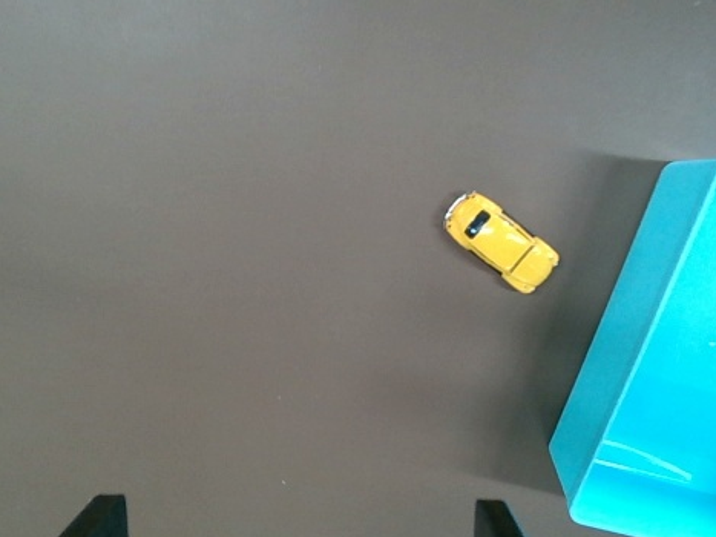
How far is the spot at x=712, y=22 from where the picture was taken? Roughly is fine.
About 50 centimeters.
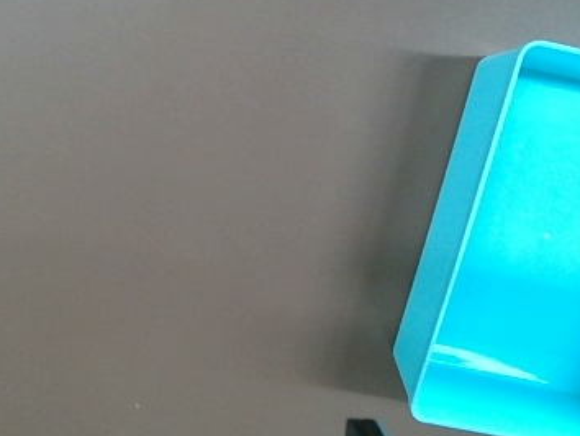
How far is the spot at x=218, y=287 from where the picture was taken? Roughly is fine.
About 62 centimeters.
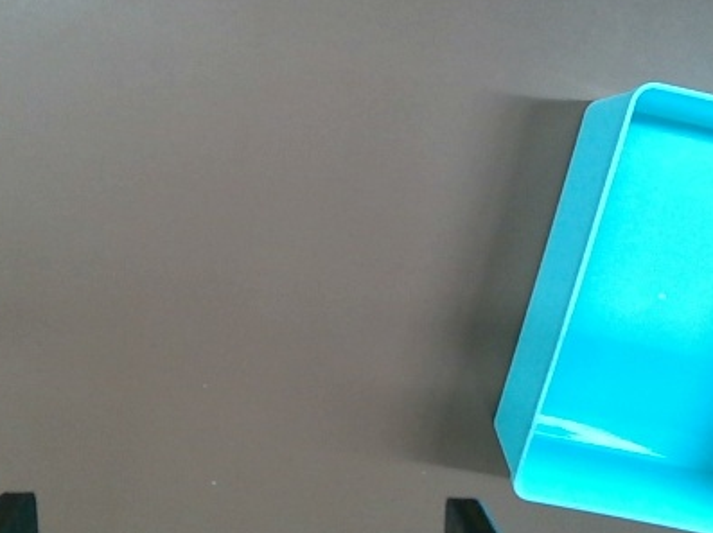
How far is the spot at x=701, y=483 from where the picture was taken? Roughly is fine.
About 63 centimeters.
